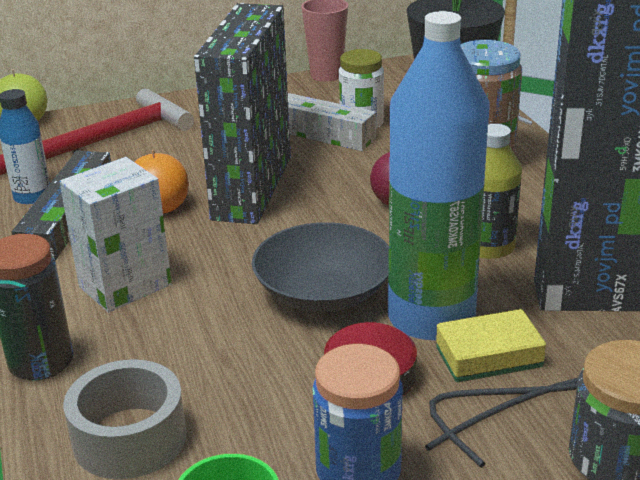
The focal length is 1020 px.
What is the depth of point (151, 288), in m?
1.072
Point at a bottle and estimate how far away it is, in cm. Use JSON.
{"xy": [22, 148], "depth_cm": 120.6}
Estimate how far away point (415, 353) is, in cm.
92.7
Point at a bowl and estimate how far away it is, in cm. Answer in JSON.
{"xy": [322, 266], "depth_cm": 110.0}
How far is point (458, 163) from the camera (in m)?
0.894
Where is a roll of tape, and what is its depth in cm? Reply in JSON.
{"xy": [128, 442], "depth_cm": 82.8}
